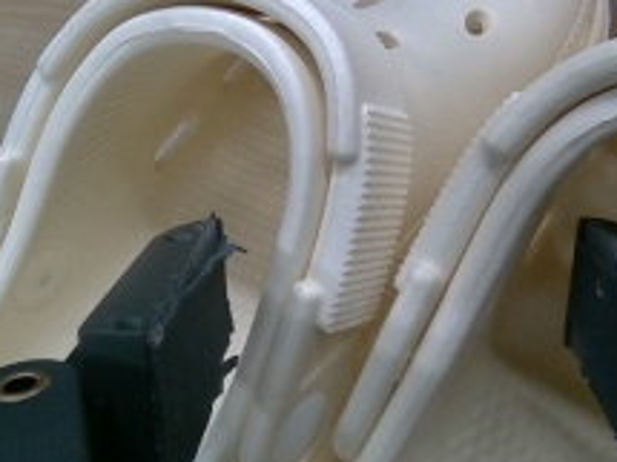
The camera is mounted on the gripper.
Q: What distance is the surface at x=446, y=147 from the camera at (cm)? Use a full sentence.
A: Looking through the camera, the surface at x=446, y=147 is about 12.4 centimeters away.
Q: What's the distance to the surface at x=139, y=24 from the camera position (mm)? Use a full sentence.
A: Seen from the camera, the surface at x=139, y=24 lies at a depth of 114 millimeters.
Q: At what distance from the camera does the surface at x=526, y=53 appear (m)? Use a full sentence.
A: From the viewpoint of this photo, the surface at x=526, y=53 is 0.141 meters away.
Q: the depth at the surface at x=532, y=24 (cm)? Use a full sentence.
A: In this image, the depth of the surface at x=532, y=24 is roughly 14.2 centimeters.
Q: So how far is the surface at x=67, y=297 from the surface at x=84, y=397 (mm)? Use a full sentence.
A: The distance of the surface at x=67, y=297 from the surface at x=84, y=397 is about 90 millimeters.
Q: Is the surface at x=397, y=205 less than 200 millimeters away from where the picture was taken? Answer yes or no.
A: yes
